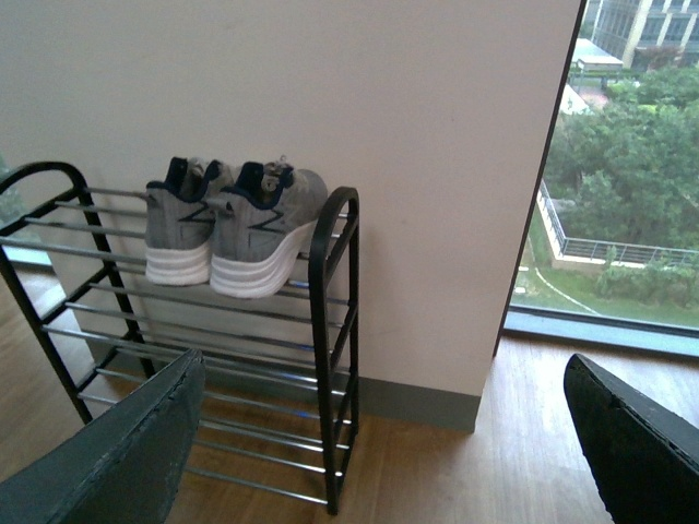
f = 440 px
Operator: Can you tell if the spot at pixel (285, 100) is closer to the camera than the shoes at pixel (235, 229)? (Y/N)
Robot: N
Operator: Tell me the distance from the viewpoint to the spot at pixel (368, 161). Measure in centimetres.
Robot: around 54.8 centimetres
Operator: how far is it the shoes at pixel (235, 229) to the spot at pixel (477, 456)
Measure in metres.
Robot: around 0.697 metres
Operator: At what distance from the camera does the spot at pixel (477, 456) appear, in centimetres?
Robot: around 86.6 centimetres
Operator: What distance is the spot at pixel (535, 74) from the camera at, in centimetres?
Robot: around 46.6 centimetres
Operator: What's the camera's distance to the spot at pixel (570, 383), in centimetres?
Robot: around 9.7 centimetres
